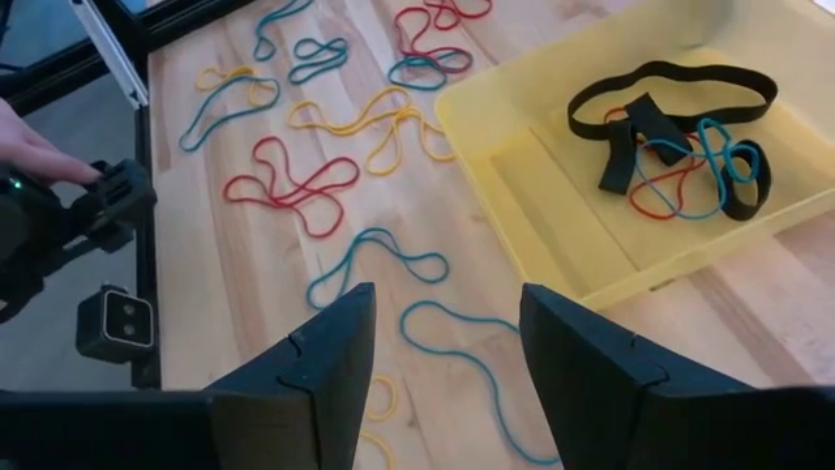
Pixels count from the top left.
Side offset from my fingertips to the translucent yellow bin at (523, 170)?
(A) right: 7.7 cm
(B) left: 7.7 cm
=> A
How much farther forward along the approach axis is the translucent yellow bin at (523, 170) than the fingertips?
(A) 24.6 cm
(B) 13.6 cm
=> A
